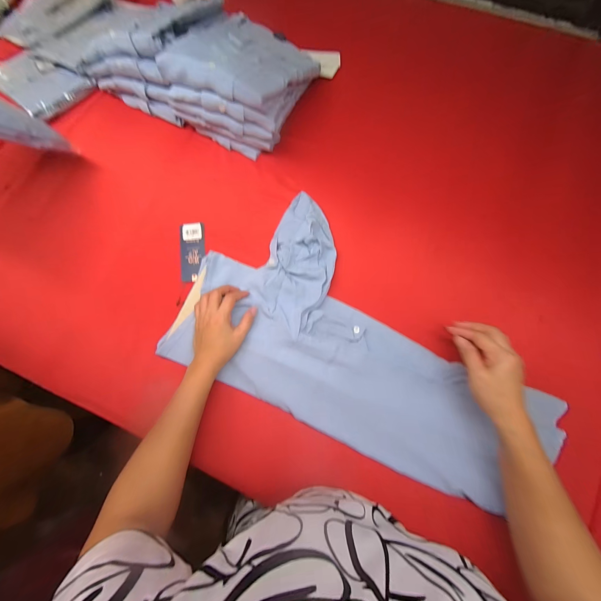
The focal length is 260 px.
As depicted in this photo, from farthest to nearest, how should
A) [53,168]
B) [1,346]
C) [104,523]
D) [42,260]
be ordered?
[53,168]
[42,260]
[1,346]
[104,523]

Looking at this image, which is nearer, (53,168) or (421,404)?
(421,404)

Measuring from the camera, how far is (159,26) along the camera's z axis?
47.1 centimetres

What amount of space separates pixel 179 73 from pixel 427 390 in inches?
26.23

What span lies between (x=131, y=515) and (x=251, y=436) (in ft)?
0.555

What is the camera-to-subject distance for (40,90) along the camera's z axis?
1.783ft

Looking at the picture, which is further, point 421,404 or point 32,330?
point 32,330

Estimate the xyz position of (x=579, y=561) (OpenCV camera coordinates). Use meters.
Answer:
(0.291, 0.273, 0.266)

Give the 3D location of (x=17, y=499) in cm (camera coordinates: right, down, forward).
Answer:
(-62.2, 43.8, 56.1)

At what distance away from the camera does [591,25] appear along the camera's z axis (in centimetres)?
75.7

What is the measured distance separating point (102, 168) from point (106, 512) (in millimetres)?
629

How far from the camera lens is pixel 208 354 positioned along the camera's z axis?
385 mm

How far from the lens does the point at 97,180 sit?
55.3cm

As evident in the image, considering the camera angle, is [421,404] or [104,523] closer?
[104,523]

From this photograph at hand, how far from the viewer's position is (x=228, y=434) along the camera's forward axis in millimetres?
395

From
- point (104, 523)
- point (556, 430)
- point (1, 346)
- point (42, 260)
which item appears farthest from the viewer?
point (42, 260)

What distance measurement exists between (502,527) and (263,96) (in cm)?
73.4

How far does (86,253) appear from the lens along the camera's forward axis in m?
0.502

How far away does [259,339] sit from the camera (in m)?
0.429

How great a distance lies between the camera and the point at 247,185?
0.532 meters

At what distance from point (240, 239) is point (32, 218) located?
45.0cm

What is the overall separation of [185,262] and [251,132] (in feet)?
0.919

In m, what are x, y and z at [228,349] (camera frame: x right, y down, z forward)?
(-0.114, 0.077, 0.405)
